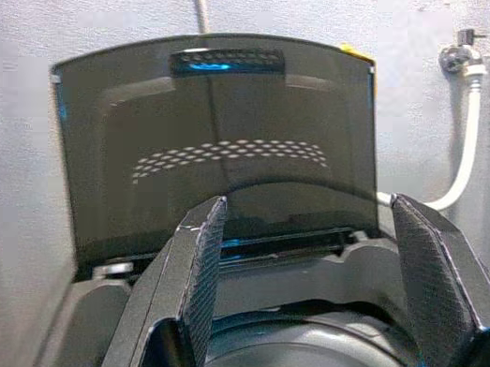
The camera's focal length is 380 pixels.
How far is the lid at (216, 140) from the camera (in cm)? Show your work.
Physical span ≈ 42.1 cm
Endpoints: (66, 157), (373, 123)
Apparent span = √((373 - 66)² + (157 - 123)²) = 309 px
Distance = focal length × physical span / apparent span = 380 × 42.1 / 309 = 51.8 cm
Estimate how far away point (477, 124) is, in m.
0.776
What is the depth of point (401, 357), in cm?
50.3
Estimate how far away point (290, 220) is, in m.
0.550
